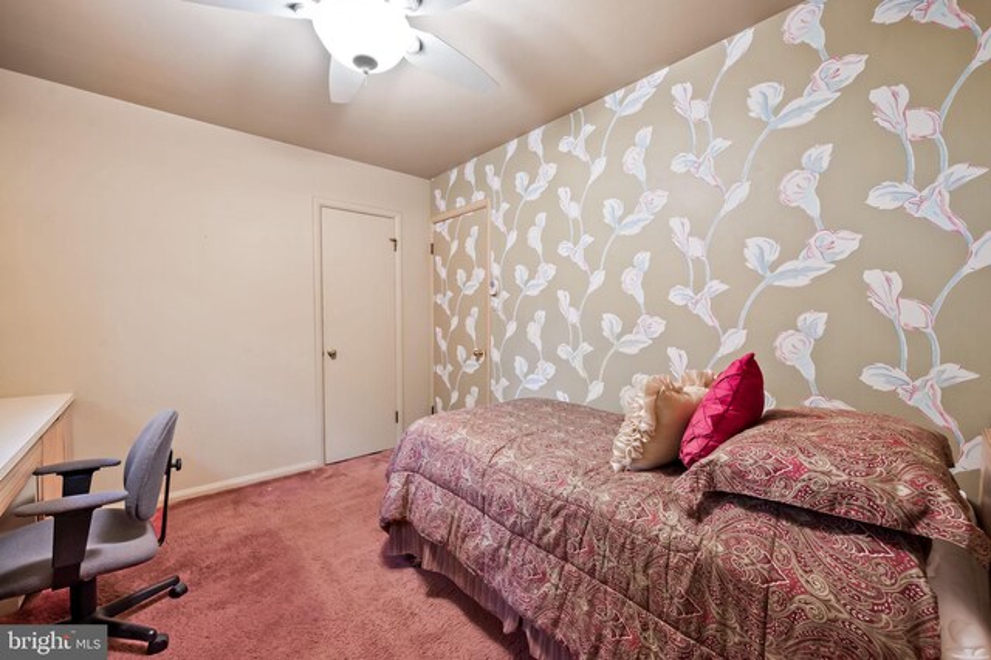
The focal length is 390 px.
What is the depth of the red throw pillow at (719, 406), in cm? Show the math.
Endpoints: (752, 352), (686, 468)
True size ≈ 42.6 cm
Size in the image = √((752 - 686)² + (468 - 352)²) = 133 px
Depth = focal length · true size / size in the image = 390 · 42.6 / 133 = 124.9 cm
